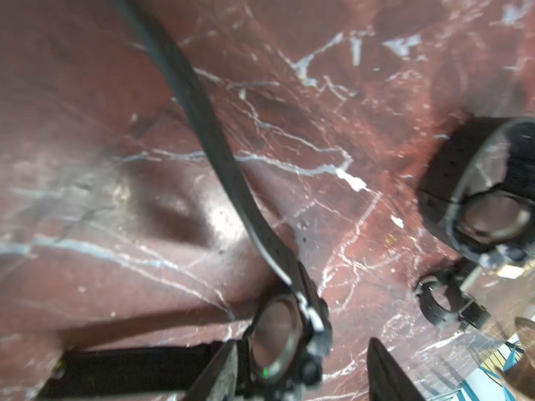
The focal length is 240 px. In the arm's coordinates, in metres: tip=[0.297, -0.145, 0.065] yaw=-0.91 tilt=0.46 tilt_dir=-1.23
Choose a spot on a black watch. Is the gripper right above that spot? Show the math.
Black watch: at (278, 344)
Spot straight below the gripper: (264, 265)
Offset right in the picture ≈ -0.006 m, after correcting for the viewing angle (in raw pixels, the point is right of the landing spot)
Offset up in the picture ≈ -0.014 m
Picture right, in the arm's axes = (cos(yaw), sin(yaw)) = (cos(-0.91), sin(-0.91)) = (0.614, -0.790)
Picture up, in the arm's axes = (-sin(yaw), cos(yaw)) = (0.790, 0.614)
Move = offset right * picture right + offset up * picture up = -0.006 * (0.614, -0.790) + (-0.014) * (0.790, 0.614) = (-0.015, -0.004) m
New position = tip + move = (0.297, -0.145) + (-0.015, -0.004) = (0.282, -0.149) m
Distance to move = sqrt((-0.015)^2 + (-0.004)^2) = 0.016 m
Lined up (within 0.02 m)? 0.016 < 0.02, so yes
